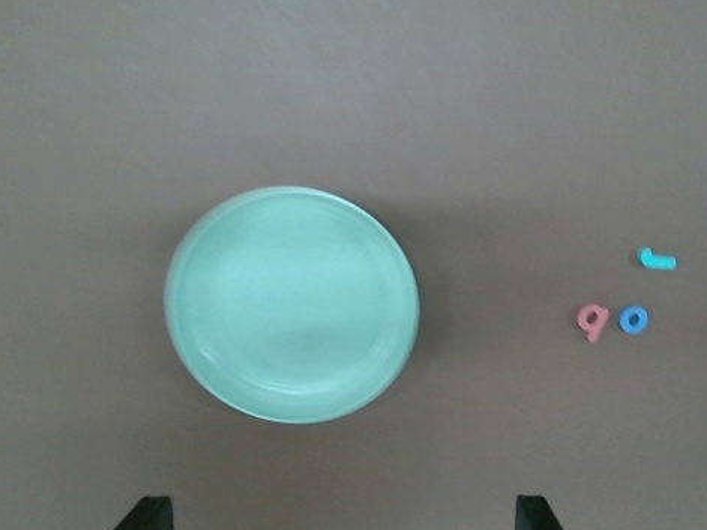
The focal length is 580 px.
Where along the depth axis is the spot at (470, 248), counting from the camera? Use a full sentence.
The camera is separated from the spot at (470, 248) by 0.49m.

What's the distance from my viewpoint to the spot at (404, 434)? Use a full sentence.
Looking through the camera, the spot at (404, 434) is about 0.52m away.

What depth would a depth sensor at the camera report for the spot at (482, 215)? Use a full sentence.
The spot at (482, 215) has a depth from the camera of 0.48m.

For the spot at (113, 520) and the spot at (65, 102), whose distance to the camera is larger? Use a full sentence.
Between the spot at (113, 520) and the spot at (65, 102), the object deeper in the scene is the spot at (113, 520).

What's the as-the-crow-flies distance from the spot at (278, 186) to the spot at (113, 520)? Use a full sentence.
The estimated distance from the spot at (113, 520) to the spot at (278, 186) is 0.35m.

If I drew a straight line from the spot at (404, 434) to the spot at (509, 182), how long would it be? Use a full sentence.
The Euclidean distance from the spot at (404, 434) to the spot at (509, 182) measures 0.24m.

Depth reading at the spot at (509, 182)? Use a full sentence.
The spot at (509, 182) lies at roughly 0.47m from the camera.

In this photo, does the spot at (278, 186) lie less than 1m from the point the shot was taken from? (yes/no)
yes

